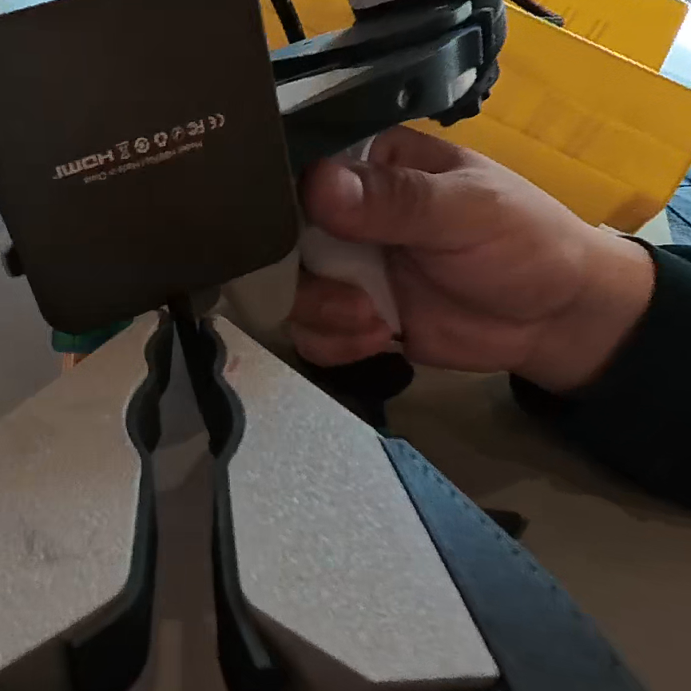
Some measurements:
[request] When you look at this picture and think about how far things are from the camera, which would you say is nearer, the surface at <464, 177> or the surface at <629, 535>?
[reply] the surface at <464, 177>
[request] I want to know how far the surface at <359, 49> is from the camera. Roughly is fine. Write numbers in words.
[reply] nineteen centimetres
[request] Which of the two, the surface at <117, 381> or the surface at <156, 187>, is further from the camera?
[reply] the surface at <156, 187>
[request] What distance is the surface at <509, 559> from the camera at? Roughly is fine. Write numbers in words.
[reply] eight centimetres
[request] Does the surface at <335, 287> sit beyond the 30 centimetres mark from the camera? Return a boolean.
[reply] false
[request] Calculate the distance from the surface at <359, 49> to the surface at <509, 559>. Roughly is fine. Write numbers in words.
[reply] sixteen centimetres
